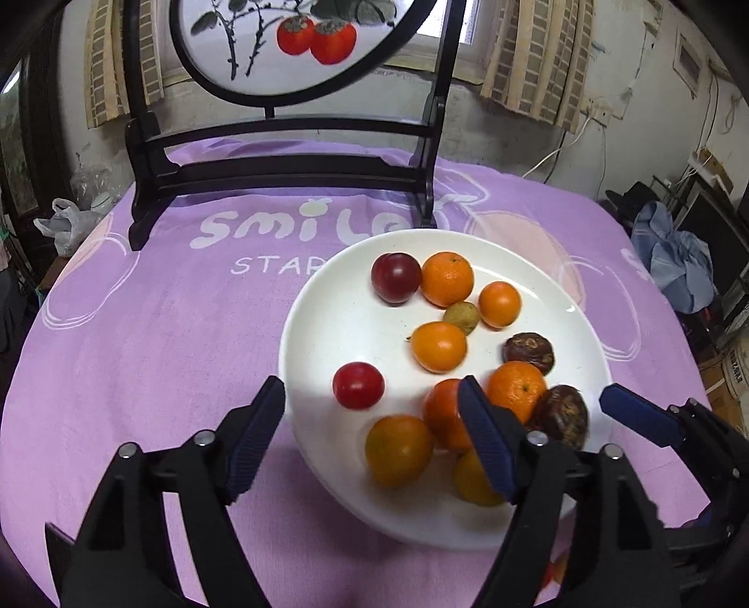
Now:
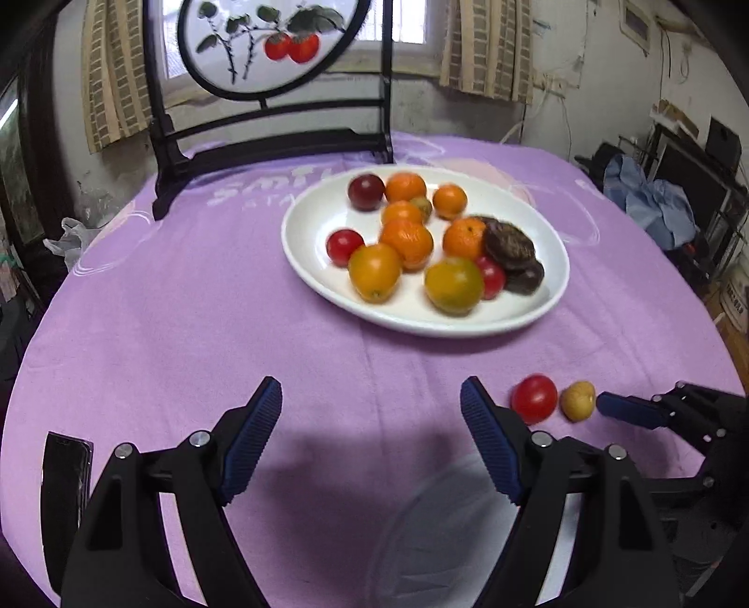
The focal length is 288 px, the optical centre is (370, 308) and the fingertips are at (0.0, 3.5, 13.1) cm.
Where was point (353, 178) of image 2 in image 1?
[381, 257]
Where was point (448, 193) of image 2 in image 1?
[500, 299]
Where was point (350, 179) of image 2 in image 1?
[377, 256]
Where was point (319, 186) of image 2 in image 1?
[335, 260]
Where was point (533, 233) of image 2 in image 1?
[582, 355]
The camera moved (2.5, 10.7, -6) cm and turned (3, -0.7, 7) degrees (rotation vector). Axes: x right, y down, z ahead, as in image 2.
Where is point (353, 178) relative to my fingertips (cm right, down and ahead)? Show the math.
Match in image 1: (381, 257)
Lens distortion: too large to triangulate
Depth ≈ 27.6 cm
Right of the camera ≈ -1.7 cm
Down from the camera ≈ -13.4 cm
From the fingertips = (right, down, depth) - fingertips = (-1.7, -13.4, 27.6) - (0.0, 3.5, 13.1) = (-1.7, -16.9, 14.5) cm
Between the fingers? no
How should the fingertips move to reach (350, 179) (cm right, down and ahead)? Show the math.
Match in image 1: (377, 256)
Lens distortion: too large to triangulate
Depth ≈ 30.0 cm
Right of the camera ≈ -2.2 cm
Down from the camera ≈ -14.4 cm
From the fingertips = (right, down, depth) - fingertips = (-2.2, -14.4, 30.0) - (0.0, 3.5, 13.1) = (-2.2, -17.9, 16.9) cm
Between the fingers? no
